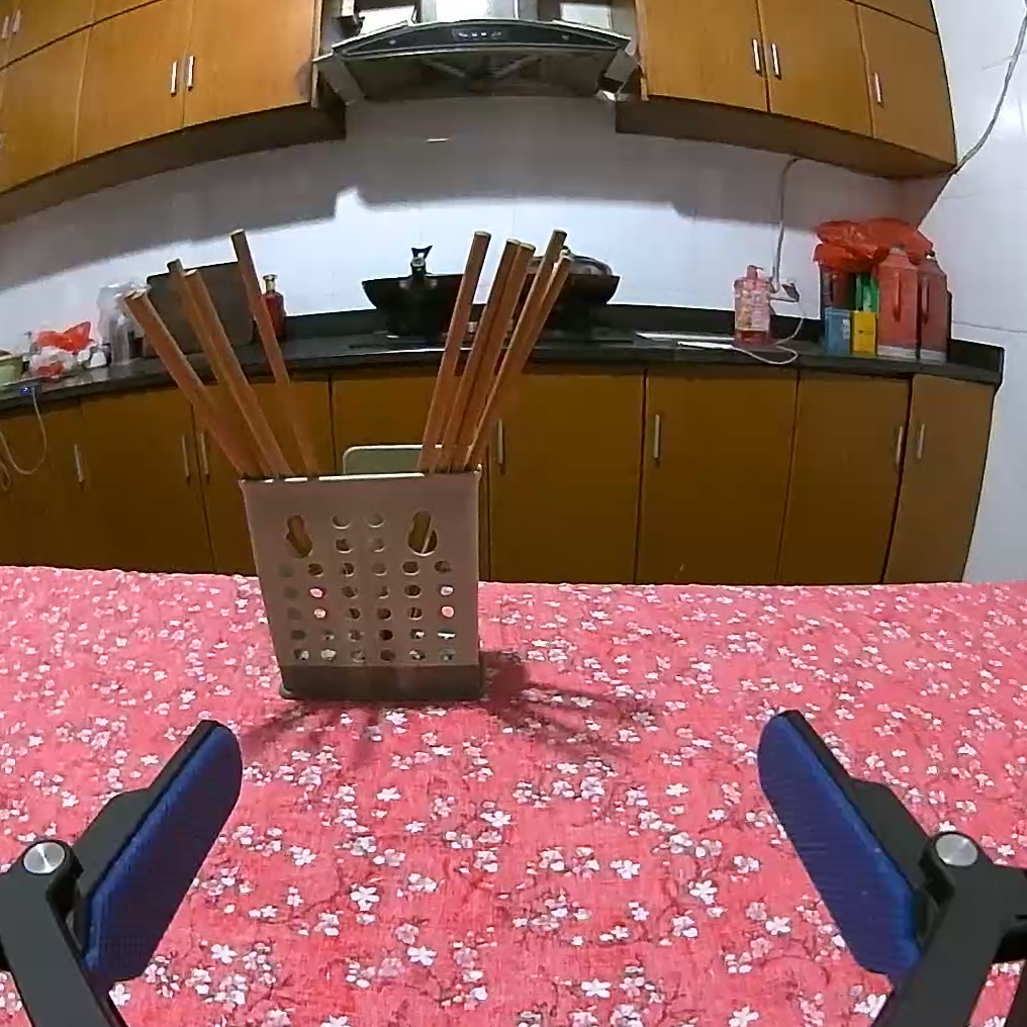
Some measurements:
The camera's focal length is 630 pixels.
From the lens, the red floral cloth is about 0.212 m away.
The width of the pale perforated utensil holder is 0.127 m.
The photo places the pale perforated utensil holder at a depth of 0.355 m.
